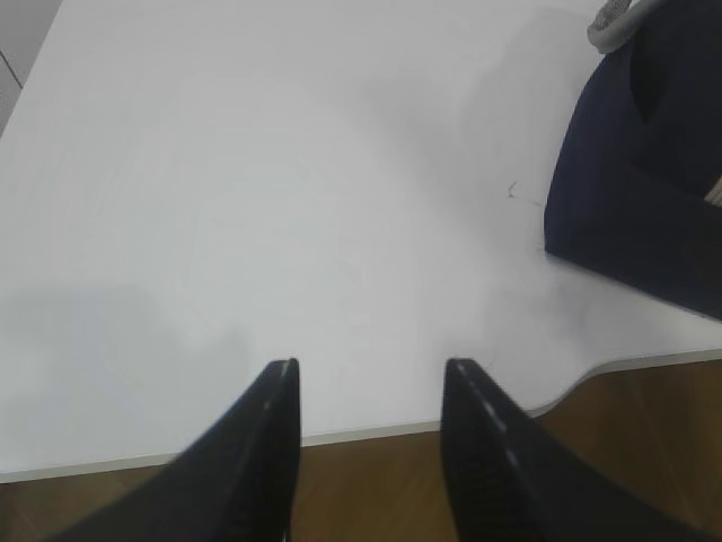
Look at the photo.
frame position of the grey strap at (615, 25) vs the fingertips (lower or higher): higher
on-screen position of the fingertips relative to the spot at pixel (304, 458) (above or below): above
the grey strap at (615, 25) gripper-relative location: 6 inches to the right; 3 inches up; 12 inches forward
